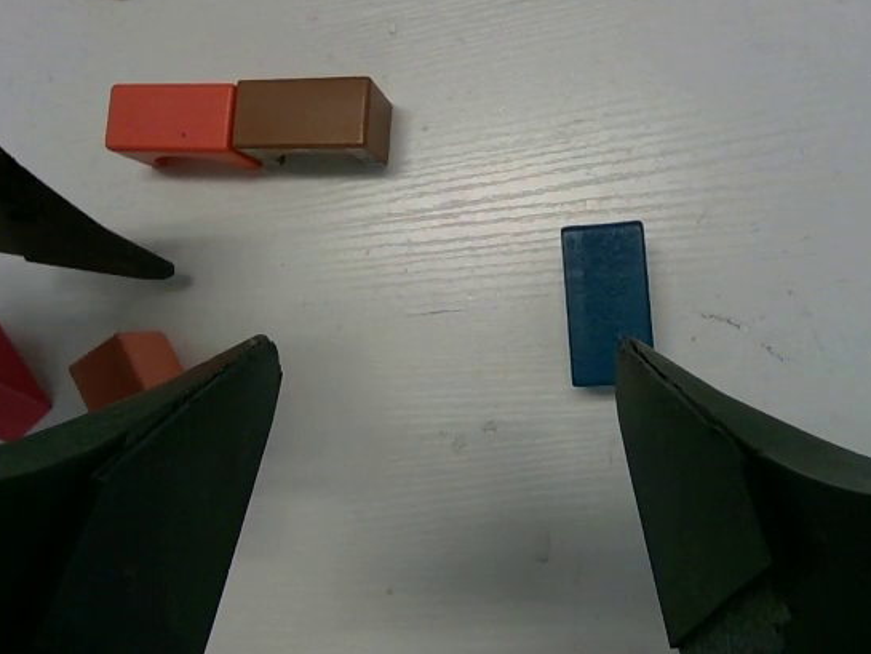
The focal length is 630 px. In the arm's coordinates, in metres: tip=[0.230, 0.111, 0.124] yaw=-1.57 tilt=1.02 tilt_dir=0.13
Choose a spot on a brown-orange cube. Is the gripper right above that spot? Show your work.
Brown-orange cube: at (131, 362)
Where the gripper would land: (511, 356)
Offset right in the picture ≈ -0.156 m
Offset up in the picture ≈ -0.005 m
Picture right, in the arm's axes = (cos(yaw), sin(yaw)) = (cos(-1.57), sin(-1.57)) = (0.001, -1.000)
Picture up, in the arm's axes = (-sin(yaw), cos(yaw)) = (1.000, 0.001)
Move = offset right * picture right + offset up * picture up = -0.156 * (0.001, -1.000) + (-0.005) * (1.000, 0.001) = (-0.005, 0.156) m
New position = tip + move = (0.230, 0.111) + (-0.005, 0.156) = (0.225, 0.267) m
Distance to move = sqrt((-0.005)^2 + 0.156^2) = 0.156 m
Lined up (within 0.02 m)? 0.156 >= 0.02, so no
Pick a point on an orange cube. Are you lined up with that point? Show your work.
Orange cube: at (160, 123)
Where the gripper would land: (511, 356)
Offset right in the picture ≈ -0.147 m
Offset up in the picture ≈ 0.096 m
Picture right, in the arm's axes = (cos(yaw), sin(yaw)) = (cos(-1.57), sin(-1.57)) = (0.001, -1.000)
Picture up, in the arm's axes = (-sin(yaw), cos(yaw)) = (1.000, 0.001)
Move = offset right * picture right + offset up * picture up = -0.147 * (0.001, -1.000) + 0.096 * (1.000, 0.001) = (0.096, 0.147) m
New position = tip + move = (0.230, 0.111) + (0.096, 0.147) = (0.326, 0.258) m
Distance to move = sqrt(0.096^2 + 0.147^2) = 0.176 m
Lined up (within 0.02 m)? 0.176 >= 0.02, so no
